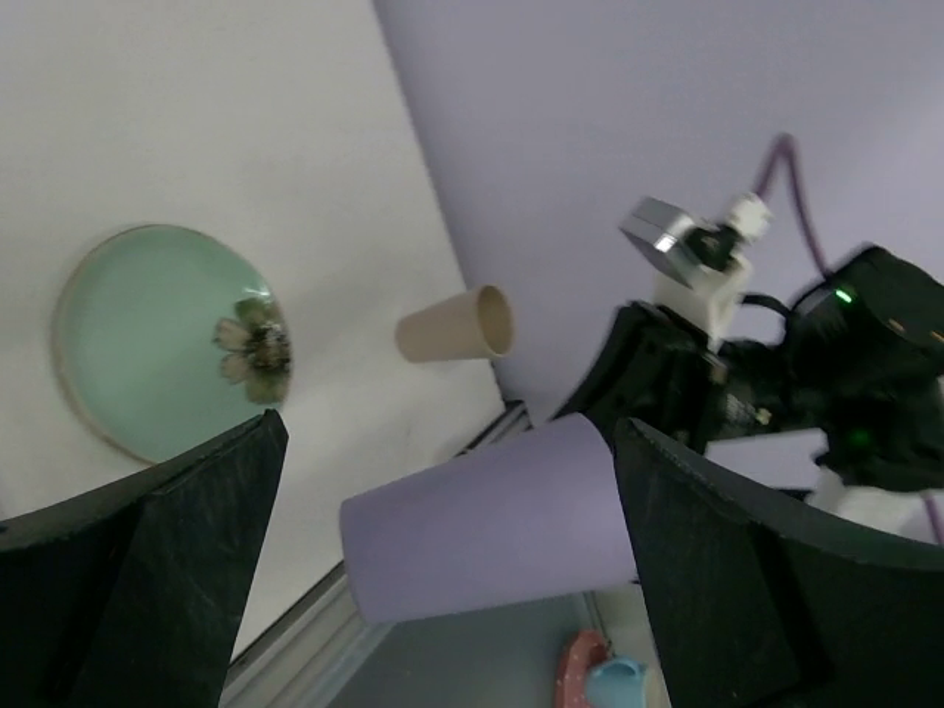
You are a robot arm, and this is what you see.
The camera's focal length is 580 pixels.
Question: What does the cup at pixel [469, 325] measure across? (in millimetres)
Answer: about 72 mm

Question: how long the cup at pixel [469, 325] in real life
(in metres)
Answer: about 0.142 m

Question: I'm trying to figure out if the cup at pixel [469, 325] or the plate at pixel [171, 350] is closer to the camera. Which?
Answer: the plate

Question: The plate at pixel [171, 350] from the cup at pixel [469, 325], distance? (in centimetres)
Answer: about 30.3 cm

